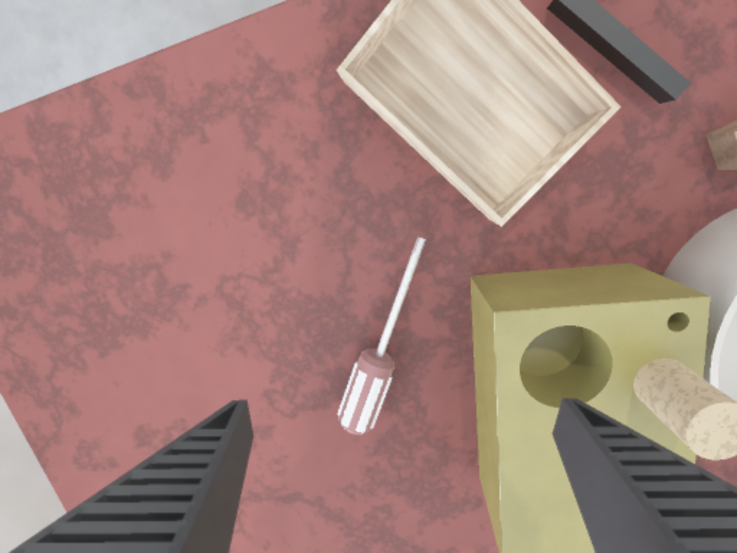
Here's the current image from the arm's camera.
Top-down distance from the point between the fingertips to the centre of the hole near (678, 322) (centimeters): 12.4
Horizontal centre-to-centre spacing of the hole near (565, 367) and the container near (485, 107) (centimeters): 13.5
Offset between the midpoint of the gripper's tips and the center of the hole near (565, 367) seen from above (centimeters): 8.2
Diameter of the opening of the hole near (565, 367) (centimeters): 4.2
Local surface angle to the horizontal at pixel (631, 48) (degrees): 1
